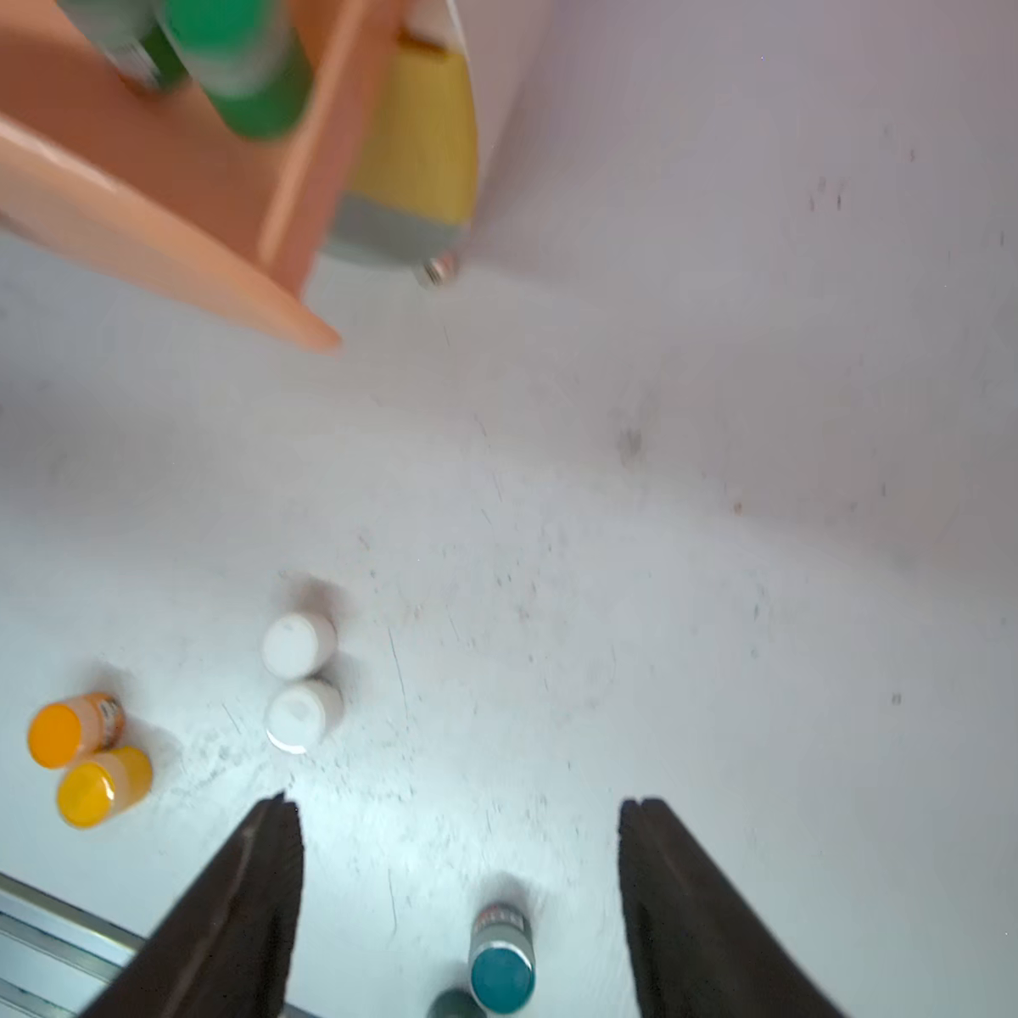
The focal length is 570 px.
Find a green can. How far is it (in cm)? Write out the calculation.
Position in the image: (235, 40)
Endpoints: (195, 79), (297, 38)
Size in pixels = sqrt((297 - 195)^2 + (79 - 38)^2) = 110 px
Actual size ≈ 3.2 cm
Distance from the camera = focal length * actual size / size in pixels = 570 * 3.2 / 110 = 16.6 cm
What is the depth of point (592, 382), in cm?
35.5
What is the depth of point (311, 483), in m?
0.356
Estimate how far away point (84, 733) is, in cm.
31.1
